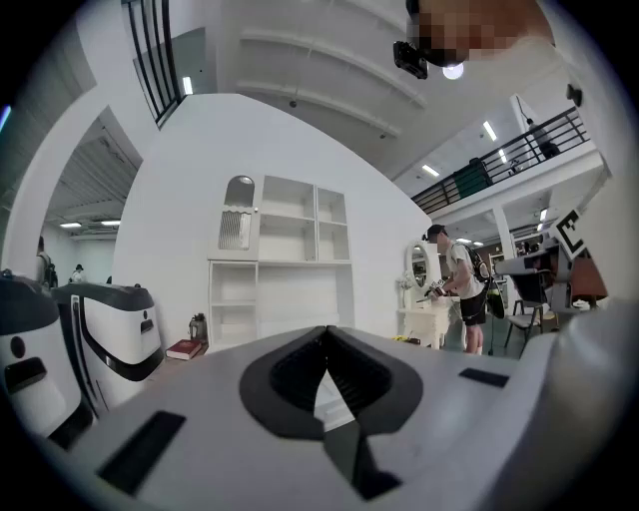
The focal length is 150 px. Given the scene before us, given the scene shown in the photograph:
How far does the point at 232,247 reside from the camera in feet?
2.667

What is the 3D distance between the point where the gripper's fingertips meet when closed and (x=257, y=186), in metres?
1.079

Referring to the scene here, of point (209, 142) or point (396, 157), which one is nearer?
point (209, 142)

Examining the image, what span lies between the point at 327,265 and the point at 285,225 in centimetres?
48.2

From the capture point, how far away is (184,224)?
0.942 meters

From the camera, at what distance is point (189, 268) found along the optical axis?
915 millimetres

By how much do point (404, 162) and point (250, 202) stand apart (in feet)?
18.699

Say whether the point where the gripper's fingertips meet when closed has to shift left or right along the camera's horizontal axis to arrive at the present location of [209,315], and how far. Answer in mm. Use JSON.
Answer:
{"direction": "left", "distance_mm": 639}

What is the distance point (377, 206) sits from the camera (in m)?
1.730

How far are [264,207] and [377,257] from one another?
1.235 metres

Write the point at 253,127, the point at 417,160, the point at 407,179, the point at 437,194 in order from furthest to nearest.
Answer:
the point at 407,179 > the point at 417,160 > the point at 437,194 > the point at 253,127

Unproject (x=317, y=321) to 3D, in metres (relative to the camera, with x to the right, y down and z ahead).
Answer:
(-0.045, 0.572, 1.205)

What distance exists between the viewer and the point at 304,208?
51.79 inches

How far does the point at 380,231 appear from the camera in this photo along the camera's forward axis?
1.662 metres

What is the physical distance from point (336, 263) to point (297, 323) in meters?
0.581

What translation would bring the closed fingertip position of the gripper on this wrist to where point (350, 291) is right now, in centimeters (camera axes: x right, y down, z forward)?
(21.9, 24.6, 105.2)

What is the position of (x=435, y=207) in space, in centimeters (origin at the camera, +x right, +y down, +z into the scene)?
(323.4, -135.0, 359.4)

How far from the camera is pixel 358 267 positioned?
144.8cm

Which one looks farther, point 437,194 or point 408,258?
point 437,194

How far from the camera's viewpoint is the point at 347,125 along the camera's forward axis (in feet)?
12.674

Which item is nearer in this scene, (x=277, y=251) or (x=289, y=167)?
(x=277, y=251)

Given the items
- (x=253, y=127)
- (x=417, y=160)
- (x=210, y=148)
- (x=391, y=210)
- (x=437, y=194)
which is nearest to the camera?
(x=210, y=148)

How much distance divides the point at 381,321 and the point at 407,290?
447mm

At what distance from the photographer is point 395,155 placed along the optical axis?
448.9 cm

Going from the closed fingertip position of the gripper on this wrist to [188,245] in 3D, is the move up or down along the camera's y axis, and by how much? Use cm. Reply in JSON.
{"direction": "up", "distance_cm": 12.5}

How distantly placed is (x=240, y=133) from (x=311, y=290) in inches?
71.22

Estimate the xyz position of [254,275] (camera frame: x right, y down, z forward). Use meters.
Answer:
(-0.528, 0.168, 1.098)
